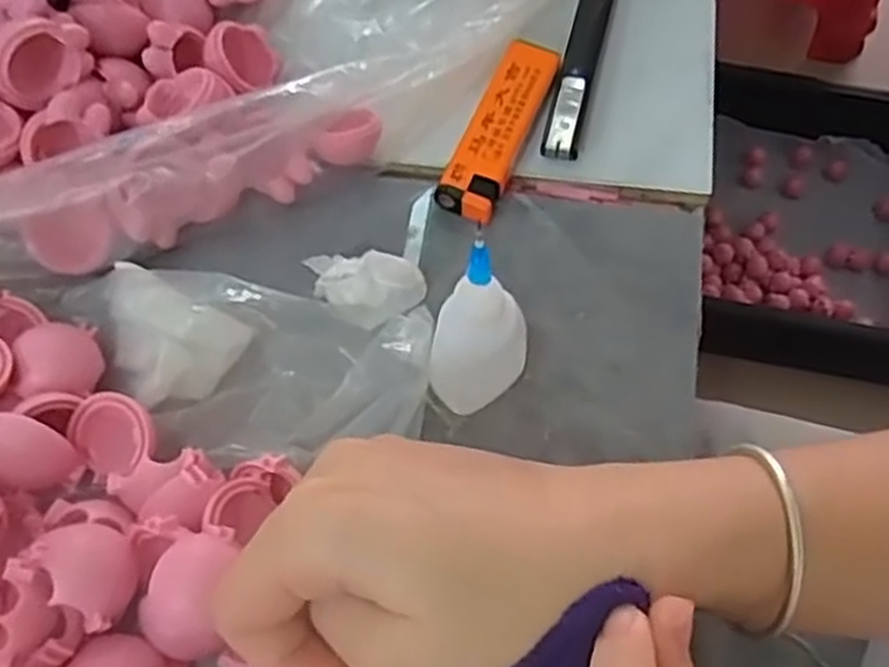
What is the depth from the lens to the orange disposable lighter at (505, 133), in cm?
33.8
